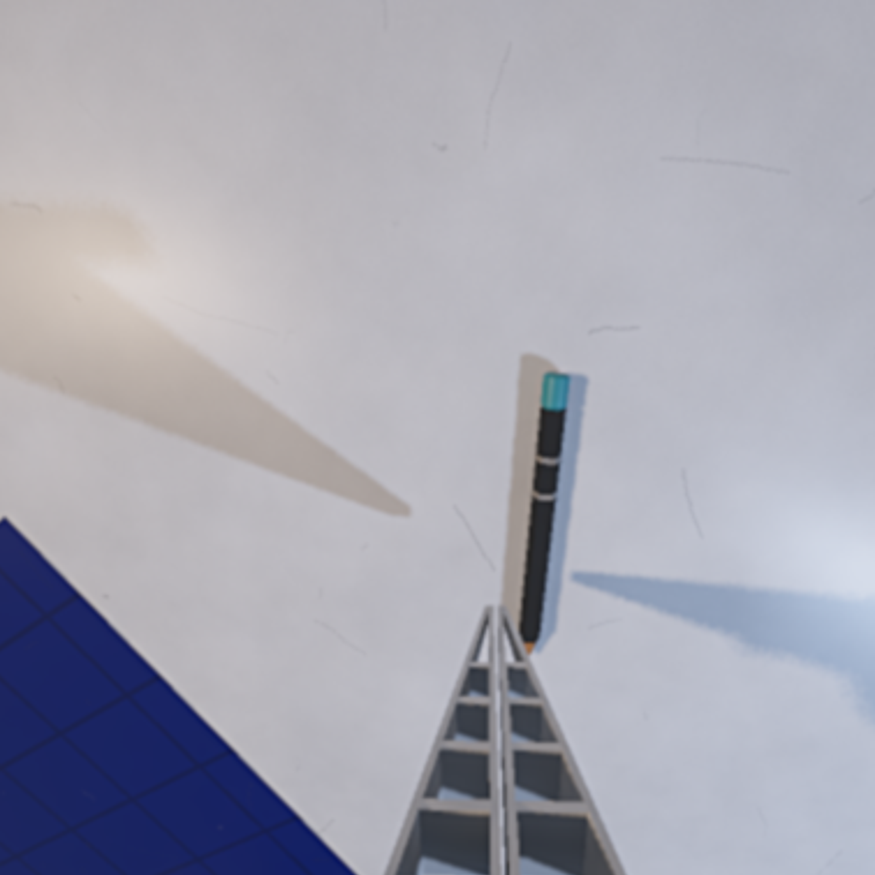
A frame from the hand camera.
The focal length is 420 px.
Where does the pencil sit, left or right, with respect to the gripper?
right
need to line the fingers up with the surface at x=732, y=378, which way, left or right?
right
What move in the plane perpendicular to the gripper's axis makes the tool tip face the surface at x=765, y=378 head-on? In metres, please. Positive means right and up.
(0.085, 0.069)
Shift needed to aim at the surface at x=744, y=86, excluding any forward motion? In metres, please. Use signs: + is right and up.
(0.065, 0.147)
